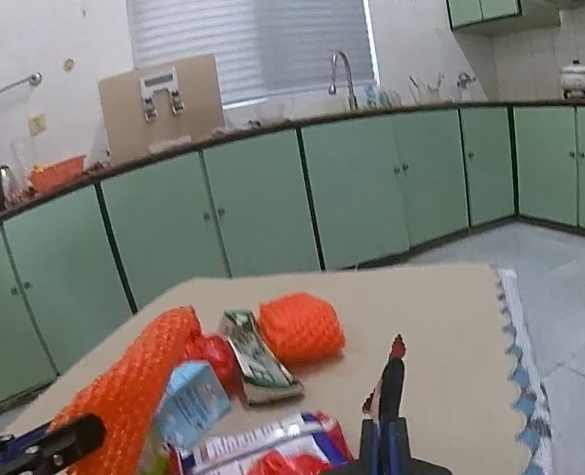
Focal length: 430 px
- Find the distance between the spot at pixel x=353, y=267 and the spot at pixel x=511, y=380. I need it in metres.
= 1.73
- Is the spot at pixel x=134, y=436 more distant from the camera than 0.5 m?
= no
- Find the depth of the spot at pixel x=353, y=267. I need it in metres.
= 2.02
